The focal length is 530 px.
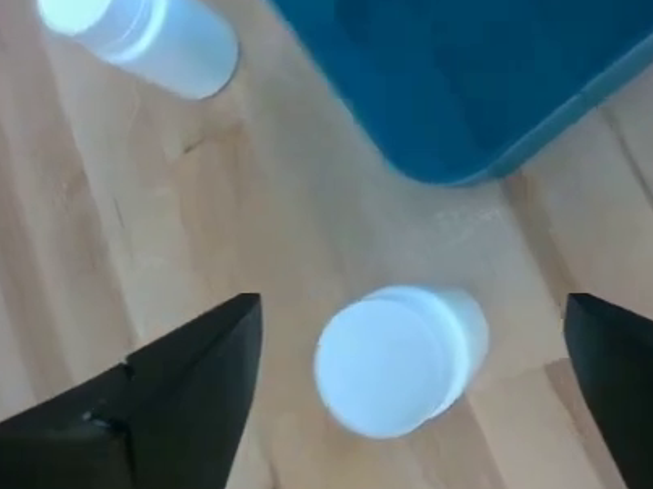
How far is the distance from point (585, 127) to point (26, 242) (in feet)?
0.90

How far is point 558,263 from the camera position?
0.18m

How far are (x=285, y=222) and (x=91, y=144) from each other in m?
0.12

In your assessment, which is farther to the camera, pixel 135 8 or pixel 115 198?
pixel 115 198

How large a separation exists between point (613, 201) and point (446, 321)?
8.4 cm

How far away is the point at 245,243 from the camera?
236mm

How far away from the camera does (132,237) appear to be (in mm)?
262

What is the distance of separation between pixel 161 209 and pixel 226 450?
7.25 inches

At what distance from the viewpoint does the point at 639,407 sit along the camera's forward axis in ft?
0.26

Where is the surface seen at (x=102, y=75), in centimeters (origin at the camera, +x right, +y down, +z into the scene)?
(-11.2, -8.5, 27.4)

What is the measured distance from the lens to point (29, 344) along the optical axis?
0.28 metres

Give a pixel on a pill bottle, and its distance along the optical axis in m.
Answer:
[396, 355], 0.135 m

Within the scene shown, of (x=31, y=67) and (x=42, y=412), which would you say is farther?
(x=31, y=67)

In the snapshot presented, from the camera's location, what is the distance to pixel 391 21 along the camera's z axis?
212 mm

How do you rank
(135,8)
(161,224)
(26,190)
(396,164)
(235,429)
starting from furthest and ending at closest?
(26,190)
(161,224)
(135,8)
(396,164)
(235,429)

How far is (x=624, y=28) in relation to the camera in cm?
17.6

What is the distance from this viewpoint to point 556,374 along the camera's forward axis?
18.2 centimetres

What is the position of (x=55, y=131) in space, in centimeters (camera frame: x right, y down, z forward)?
(-13.9, -5.9, 28.5)
